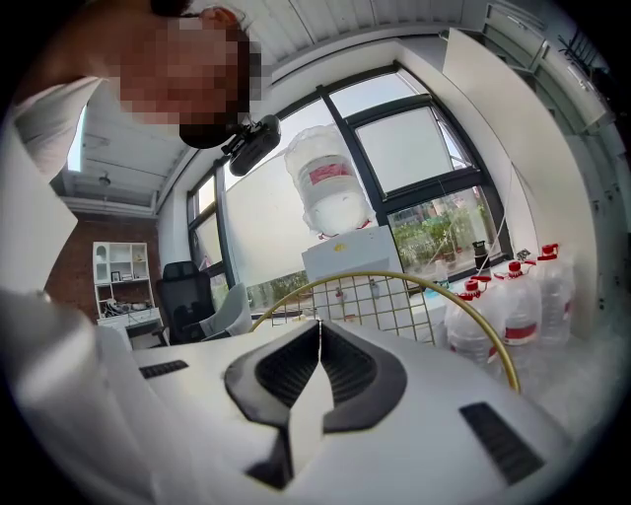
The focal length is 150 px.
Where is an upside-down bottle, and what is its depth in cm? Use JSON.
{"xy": [326, 187], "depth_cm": 49.9}
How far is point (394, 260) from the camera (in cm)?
39.1
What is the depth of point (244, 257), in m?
1.571
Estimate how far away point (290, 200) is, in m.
1.321
